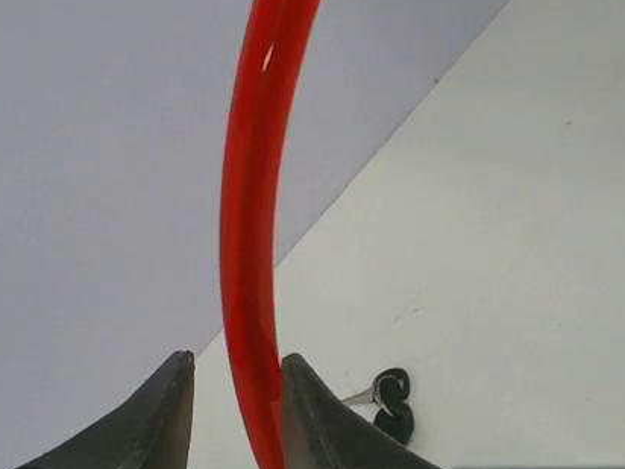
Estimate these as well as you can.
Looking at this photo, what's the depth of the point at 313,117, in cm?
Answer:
54.3 cm from the camera.
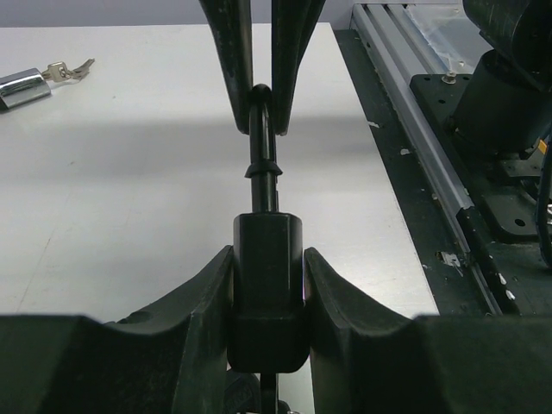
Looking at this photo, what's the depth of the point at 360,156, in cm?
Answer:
27.3 cm from the camera.
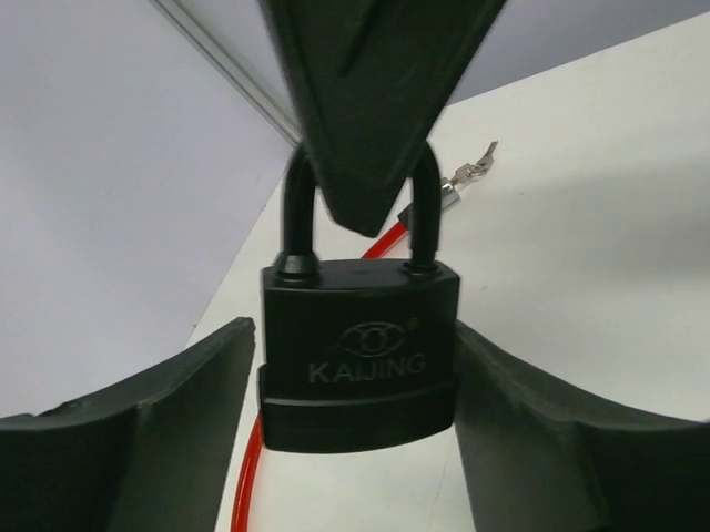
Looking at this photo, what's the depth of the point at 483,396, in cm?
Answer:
10.3 cm from the camera.
